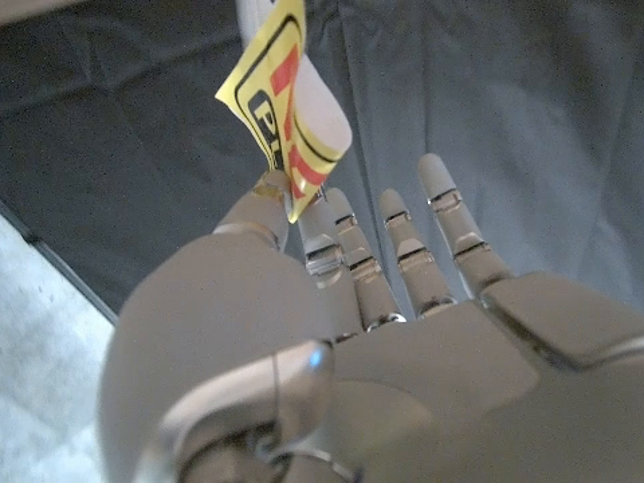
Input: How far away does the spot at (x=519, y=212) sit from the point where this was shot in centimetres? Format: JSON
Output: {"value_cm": 52.4}
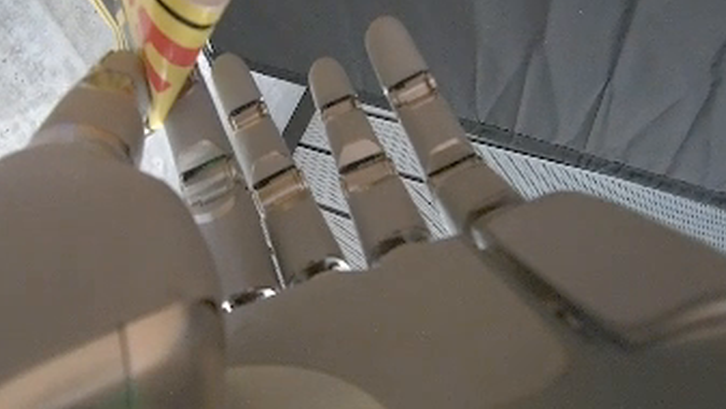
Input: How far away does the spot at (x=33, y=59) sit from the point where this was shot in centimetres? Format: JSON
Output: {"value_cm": 73.4}
